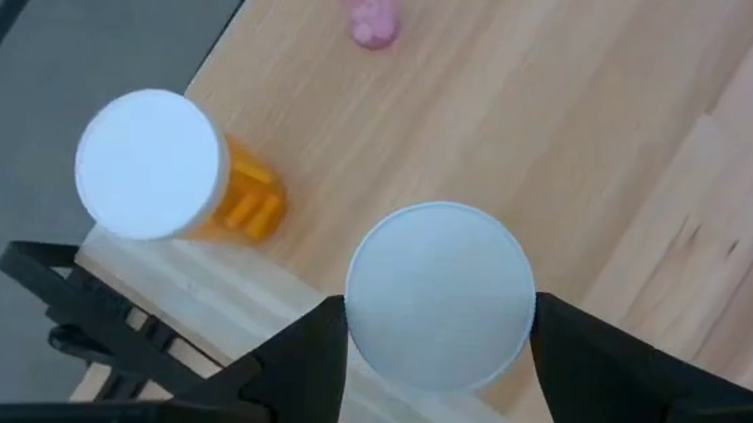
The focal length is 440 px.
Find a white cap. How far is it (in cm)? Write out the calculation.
Pixel: (153, 164)
Opposite edges: (96, 221), (203, 113)
Size in the image = √((203 − 96)² + (221 − 113)²) = 152 px
Physical size ≈ 4.4 cm
Depth = focal length × physical size / size in the image = 440 × 4.4 / 152 = 12.7 cm
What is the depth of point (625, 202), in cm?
17.7
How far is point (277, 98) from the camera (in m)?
0.195
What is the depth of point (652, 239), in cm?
31.5
